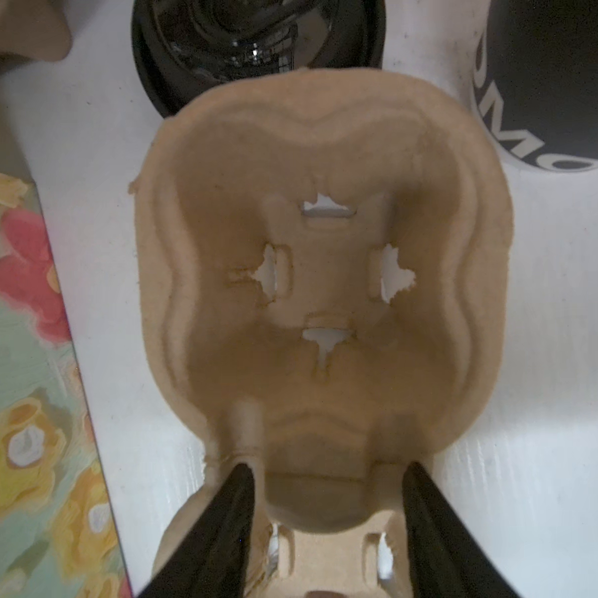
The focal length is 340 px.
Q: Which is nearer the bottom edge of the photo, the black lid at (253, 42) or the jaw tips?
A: The jaw tips
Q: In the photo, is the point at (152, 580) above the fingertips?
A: No
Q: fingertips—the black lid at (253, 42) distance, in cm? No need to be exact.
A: ~13 cm
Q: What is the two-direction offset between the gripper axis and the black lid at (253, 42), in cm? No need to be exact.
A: Left: 2 cm / up: 11 cm
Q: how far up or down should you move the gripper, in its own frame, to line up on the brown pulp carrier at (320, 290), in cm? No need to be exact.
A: Up: 3 cm
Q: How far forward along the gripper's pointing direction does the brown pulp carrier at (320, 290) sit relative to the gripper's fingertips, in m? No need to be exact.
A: ~0.05 m
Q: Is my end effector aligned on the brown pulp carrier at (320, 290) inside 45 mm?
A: Yes
